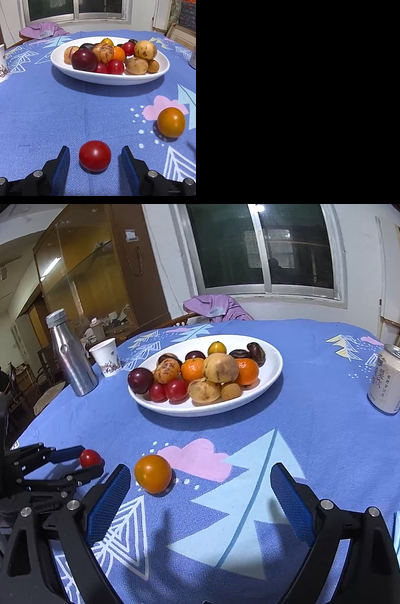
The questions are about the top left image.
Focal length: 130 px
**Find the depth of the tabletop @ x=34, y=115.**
17.5 cm.

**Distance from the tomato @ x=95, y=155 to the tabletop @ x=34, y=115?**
11.7 cm.

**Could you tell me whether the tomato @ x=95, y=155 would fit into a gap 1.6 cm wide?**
No.

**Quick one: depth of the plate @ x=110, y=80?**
17.7 cm.

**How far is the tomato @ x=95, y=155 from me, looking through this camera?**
10.9 cm.

